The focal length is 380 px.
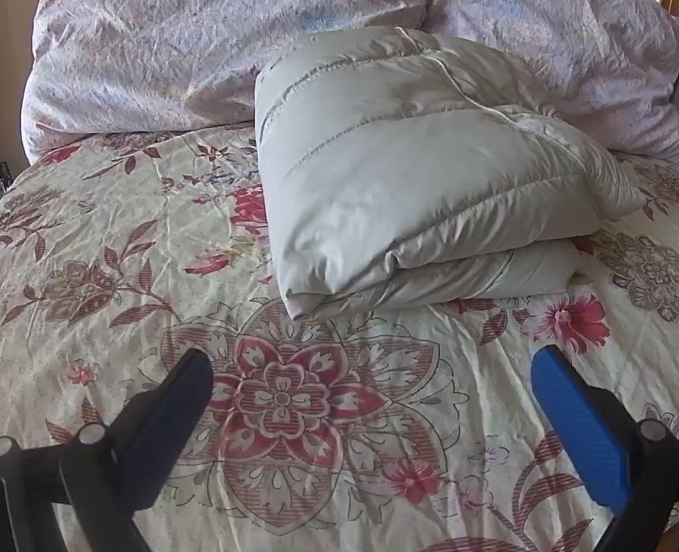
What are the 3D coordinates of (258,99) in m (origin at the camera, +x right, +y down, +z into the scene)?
(-0.081, -0.167, 0.334)

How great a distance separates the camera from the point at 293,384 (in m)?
0.229

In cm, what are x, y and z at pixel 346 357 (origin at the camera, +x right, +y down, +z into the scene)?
(0.4, 5.2, 24.3)

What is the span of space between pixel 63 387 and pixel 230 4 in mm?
485

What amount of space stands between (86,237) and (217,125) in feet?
0.777

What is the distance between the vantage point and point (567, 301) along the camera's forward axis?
27.1 centimetres

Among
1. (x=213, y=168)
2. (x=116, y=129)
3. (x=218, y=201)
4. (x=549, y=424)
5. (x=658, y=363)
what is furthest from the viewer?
(x=116, y=129)

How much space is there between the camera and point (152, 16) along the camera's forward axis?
1.316ft

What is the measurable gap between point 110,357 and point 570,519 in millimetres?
311

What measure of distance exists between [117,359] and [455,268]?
24.1cm

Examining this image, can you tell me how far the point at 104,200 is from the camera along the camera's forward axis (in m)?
0.359

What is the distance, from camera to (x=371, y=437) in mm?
203

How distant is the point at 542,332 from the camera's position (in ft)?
0.826

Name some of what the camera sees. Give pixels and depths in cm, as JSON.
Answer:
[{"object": "bed", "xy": [140, 275], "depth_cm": 28.7}]

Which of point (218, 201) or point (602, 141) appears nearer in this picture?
point (218, 201)

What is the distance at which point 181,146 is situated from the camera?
0.432 m

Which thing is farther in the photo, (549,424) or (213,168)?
(213,168)

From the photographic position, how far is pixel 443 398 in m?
0.219
